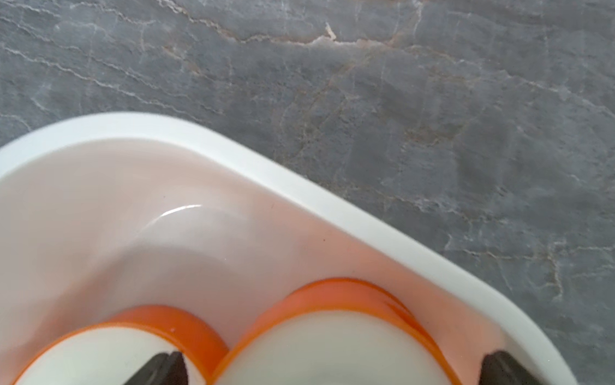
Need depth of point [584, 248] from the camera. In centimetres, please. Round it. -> 15 centimetres
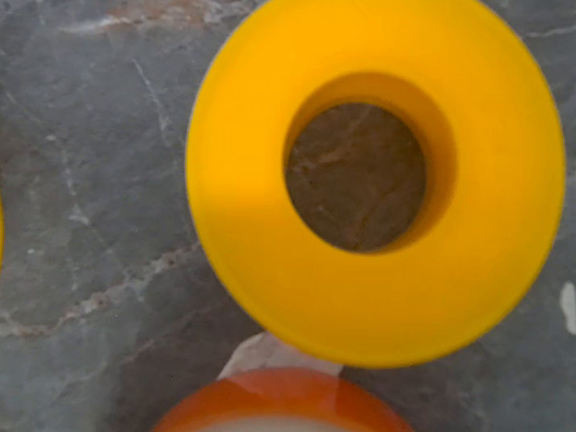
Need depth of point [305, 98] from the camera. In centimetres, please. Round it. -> 9 centimetres
